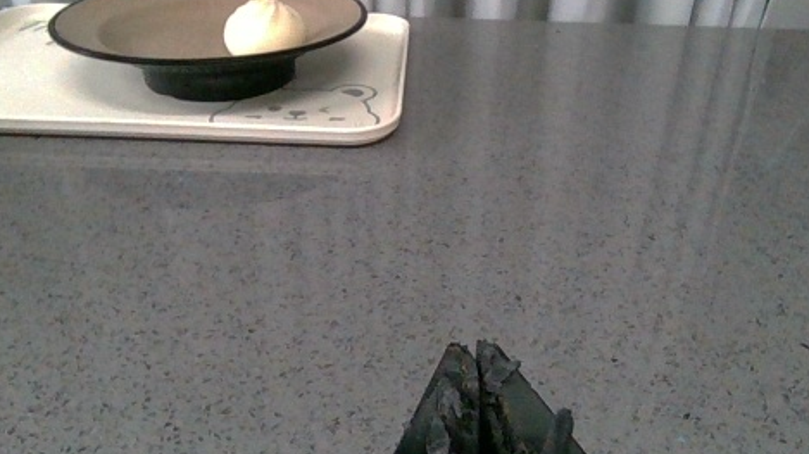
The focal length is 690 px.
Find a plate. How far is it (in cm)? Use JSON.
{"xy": [161, 26], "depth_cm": 54.4}
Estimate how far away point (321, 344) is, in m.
0.275
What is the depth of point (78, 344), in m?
0.271
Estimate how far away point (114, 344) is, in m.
0.271
